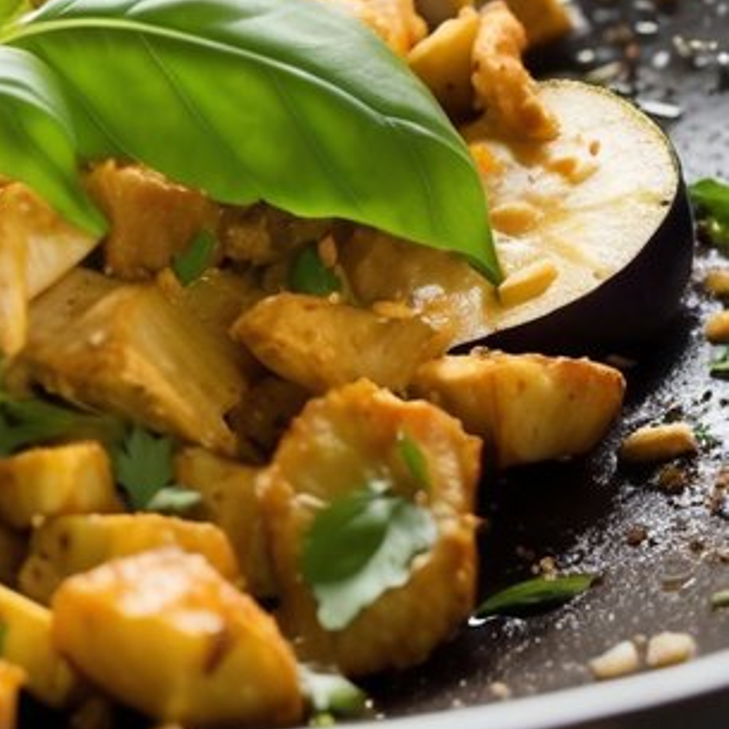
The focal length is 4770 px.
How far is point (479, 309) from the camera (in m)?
0.605
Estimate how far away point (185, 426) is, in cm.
57.9
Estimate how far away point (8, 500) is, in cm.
56.6
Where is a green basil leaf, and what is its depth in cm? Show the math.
Location: (266, 103)
Endpoints: (39, 10), (486, 201)
Size in pixels = sqrt((486 - 39)**2 + (201 - 10)**2) = 486 px
True size ~ 5.7 cm
Distance from the camera = focal length * true size / size in pixels = 4770 * 5.7 / 486 = 55.9 cm
